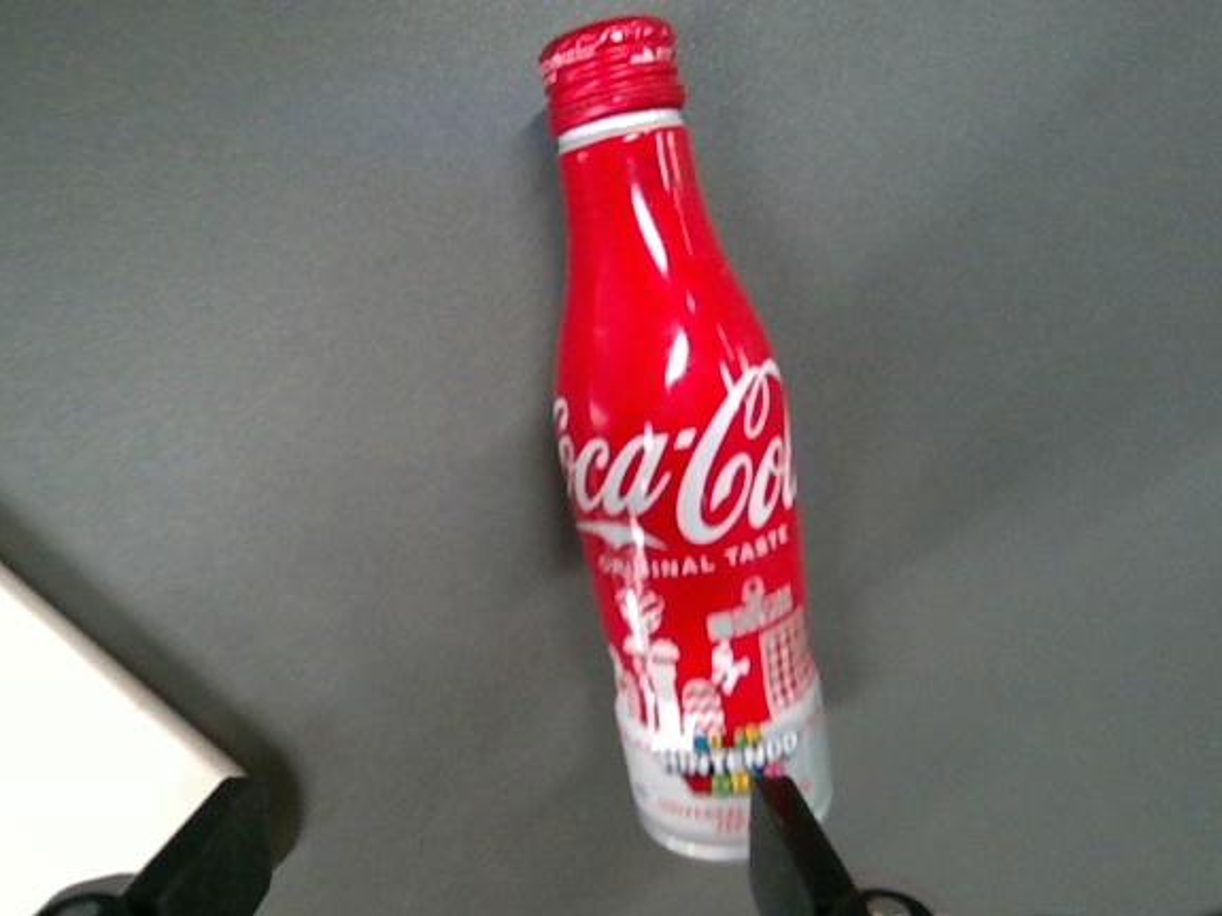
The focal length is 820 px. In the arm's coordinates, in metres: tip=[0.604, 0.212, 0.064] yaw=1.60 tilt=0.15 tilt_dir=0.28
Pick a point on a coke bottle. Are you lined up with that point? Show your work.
Coke bottle: pixel (685, 458)
Where the gripper would land: (506, 631)
Offset right in the image ≈ 0.040 m
Offset up in the image ≈ 0.058 m
Image right, in the arm's axes = (cos(yaw), sin(yaw)) = (cos(1.60), sin(1.60)) = (-0.029, 1.000)
Image up, in the arm's axes = (-sin(yaw), cos(yaw)) = (-1.000, -0.029)
Move = offset right * image right + offset up * image up = 0.040 * (-0.029, 1.000) + 0.058 * (-1.000, -0.029) = (-0.059, 0.038) m
New position = tip + move = (0.604, 0.212) + (-0.059, 0.038) = (0.545, 0.250) m
Distance to move = sqrt((-0.059)^2 + 0.038^2) = 0.070 m
Lined up (within 0.02 m)? 0.070 >= 0.02, so no
